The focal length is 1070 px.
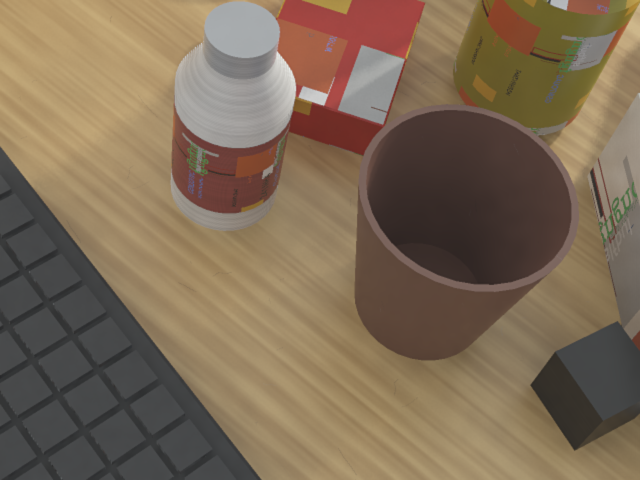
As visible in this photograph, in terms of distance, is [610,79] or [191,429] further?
[610,79]

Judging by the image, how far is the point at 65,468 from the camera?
1.372ft

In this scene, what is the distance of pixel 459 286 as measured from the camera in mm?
403

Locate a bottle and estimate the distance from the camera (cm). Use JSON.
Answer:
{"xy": [231, 119], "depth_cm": 43.9}

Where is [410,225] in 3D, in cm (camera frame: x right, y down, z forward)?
(4.2, -0.7, 50.1)

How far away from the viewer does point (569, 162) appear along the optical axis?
1.828ft

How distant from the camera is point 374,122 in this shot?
20.35 inches

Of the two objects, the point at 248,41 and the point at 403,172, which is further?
the point at 403,172

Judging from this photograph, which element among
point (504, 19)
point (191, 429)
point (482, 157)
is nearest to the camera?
point (191, 429)

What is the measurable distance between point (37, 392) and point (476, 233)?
20.7 centimetres

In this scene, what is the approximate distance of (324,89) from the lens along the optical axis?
1.716 feet

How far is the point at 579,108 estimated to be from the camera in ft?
1.820

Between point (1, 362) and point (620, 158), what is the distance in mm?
298

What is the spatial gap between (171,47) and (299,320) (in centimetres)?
17.0

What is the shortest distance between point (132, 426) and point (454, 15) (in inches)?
11.95

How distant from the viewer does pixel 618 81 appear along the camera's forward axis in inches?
23.33

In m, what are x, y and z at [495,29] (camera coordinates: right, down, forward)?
(0.084, -0.101, 0.513)

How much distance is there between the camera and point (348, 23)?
1.799 ft

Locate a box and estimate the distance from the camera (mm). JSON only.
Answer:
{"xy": [345, 65], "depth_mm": 533}
